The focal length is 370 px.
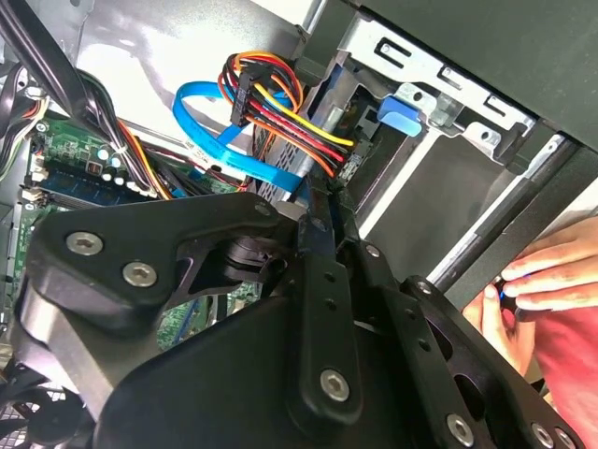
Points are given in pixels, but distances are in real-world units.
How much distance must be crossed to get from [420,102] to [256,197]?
2.87 inches

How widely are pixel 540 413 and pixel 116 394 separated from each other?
9.2 centimetres

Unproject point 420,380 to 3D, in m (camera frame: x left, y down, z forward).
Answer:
(-0.025, 0.032, 0.074)

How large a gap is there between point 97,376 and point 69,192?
246 mm

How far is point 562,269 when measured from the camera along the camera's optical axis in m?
0.371

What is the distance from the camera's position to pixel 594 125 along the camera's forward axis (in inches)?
5.37

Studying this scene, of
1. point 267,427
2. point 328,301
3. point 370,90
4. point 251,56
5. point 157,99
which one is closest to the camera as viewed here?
point 267,427

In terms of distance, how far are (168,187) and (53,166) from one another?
101 millimetres

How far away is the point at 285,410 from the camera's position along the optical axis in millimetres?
64

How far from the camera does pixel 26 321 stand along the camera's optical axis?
73 millimetres

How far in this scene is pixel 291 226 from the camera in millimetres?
124

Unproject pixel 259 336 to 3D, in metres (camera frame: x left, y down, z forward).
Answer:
(0.008, 0.024, 0.076)

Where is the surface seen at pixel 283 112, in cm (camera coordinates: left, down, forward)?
(0.5, -4.2, 14.2)

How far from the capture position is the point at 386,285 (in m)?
0.111

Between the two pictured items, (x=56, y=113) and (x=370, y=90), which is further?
(x=56, y=113)

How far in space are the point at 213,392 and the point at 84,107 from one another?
171 mm

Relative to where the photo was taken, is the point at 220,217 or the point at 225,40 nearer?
the point at 220,217

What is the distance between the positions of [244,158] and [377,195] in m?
0.062

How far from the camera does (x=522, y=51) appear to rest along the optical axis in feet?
0.386

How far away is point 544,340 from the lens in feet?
1.956

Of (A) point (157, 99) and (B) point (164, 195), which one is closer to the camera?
(B) point (164, 195)

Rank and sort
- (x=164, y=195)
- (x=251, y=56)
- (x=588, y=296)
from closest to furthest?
1. (x=251, y=56)
2. (x=164, y=195)
3. (x=588, y=296)

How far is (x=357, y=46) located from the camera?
0.115 meters
